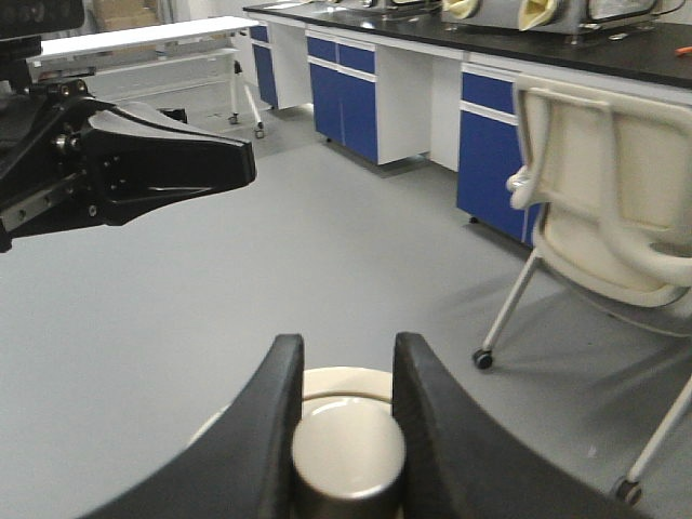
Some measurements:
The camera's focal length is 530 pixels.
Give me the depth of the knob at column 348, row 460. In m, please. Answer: 0.091 m.
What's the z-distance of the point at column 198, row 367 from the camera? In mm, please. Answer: 1643 mm.
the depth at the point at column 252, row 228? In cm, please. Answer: 245.7 cm.
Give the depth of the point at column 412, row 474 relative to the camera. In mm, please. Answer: 88 mm.
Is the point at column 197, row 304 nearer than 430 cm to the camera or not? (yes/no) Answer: Yes.
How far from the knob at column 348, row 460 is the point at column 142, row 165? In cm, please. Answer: 20.5 cm.
